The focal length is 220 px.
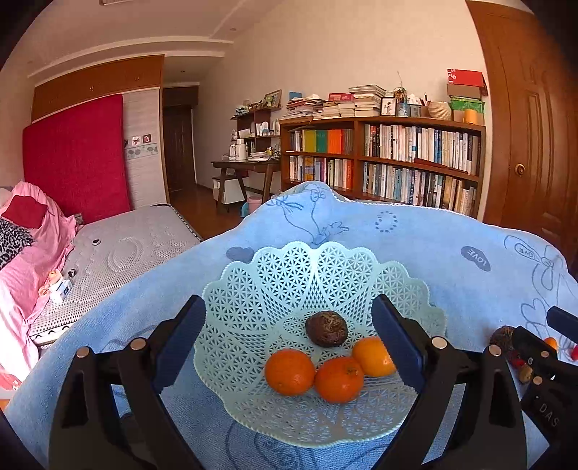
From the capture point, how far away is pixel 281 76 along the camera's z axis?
1.956 metres

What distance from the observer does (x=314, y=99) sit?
146.4 cm

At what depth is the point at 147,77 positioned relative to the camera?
2251 millimetres

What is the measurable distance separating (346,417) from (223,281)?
0.162 m

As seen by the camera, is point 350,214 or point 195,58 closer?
point 350,214

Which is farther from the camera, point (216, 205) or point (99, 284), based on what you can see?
point (216, 205)

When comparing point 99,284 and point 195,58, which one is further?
point 195,58

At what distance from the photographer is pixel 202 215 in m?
2.859

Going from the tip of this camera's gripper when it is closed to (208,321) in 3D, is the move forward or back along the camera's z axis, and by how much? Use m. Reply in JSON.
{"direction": "forward", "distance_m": 0.039}

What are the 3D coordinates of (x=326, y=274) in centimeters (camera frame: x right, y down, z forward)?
(4.7, 4.5, 25.9)

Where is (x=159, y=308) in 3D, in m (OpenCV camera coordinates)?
(-0.113, 0.064, 0.167)

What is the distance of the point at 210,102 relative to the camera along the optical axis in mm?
3575

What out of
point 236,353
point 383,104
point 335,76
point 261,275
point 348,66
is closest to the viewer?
point 236,353

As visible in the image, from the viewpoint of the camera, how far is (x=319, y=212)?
37.4cm

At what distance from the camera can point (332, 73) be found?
1478 mm

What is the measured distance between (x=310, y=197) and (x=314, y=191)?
1.7cm

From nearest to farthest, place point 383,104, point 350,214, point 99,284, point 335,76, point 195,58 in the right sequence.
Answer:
1. point 350,214
2. point 99,284
3. point 383,104
4. point 335,76
5. point 195,58

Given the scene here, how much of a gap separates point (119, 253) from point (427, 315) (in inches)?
58.31

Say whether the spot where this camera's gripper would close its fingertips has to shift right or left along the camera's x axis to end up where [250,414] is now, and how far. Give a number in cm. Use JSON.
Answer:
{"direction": "left", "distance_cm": 2.2}

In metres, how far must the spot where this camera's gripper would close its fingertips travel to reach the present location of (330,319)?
0.086

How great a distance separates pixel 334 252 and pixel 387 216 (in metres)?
0.253

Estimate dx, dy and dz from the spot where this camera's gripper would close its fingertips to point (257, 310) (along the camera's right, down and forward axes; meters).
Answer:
(-0.031, 0.042, 0.092)

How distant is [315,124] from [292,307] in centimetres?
167.4

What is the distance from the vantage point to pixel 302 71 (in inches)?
67.69

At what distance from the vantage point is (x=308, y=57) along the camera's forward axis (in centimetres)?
159.8

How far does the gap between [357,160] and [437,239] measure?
3.701ft

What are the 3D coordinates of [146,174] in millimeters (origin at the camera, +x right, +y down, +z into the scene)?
(-2173, -963, 2847)
